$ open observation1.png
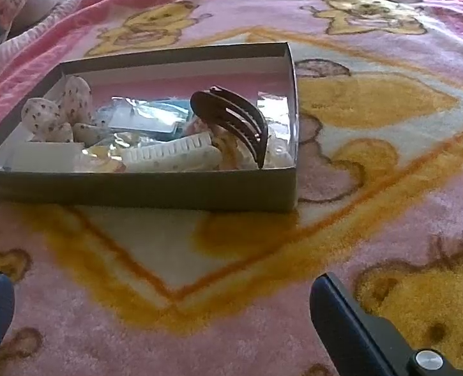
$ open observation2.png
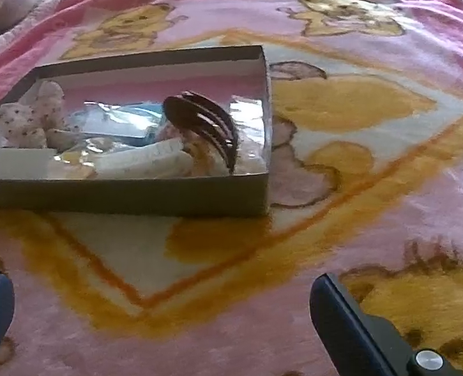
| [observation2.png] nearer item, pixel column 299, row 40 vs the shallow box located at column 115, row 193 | the shallow box located at column 115, row 193 |
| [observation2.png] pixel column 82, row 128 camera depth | 14.1 inches |
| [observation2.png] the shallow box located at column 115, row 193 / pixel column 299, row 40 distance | 14.5 inches |
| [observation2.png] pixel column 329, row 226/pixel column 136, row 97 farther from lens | pixel column 136, row 97 |
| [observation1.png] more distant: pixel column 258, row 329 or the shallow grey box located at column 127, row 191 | the shallow grey box located at column 127, row 191 |
